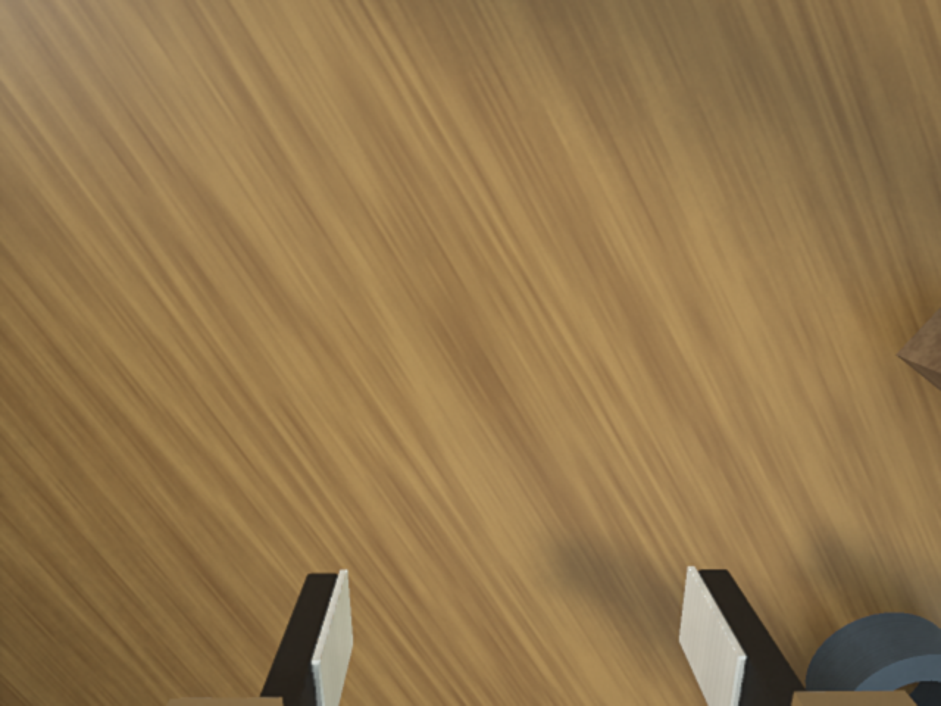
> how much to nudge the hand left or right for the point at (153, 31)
0.091 metres left.
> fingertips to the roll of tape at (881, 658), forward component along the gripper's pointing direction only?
Roughly 0.043 metres.
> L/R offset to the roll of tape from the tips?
0.122 metres right.
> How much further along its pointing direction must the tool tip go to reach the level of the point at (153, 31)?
Roughly 0.060 metres.
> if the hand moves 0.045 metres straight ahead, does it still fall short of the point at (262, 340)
Yes.
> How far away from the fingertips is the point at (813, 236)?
Roughly 0.130 metres.
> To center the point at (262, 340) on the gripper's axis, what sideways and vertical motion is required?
0.071 metres left, 0.045 metres up.
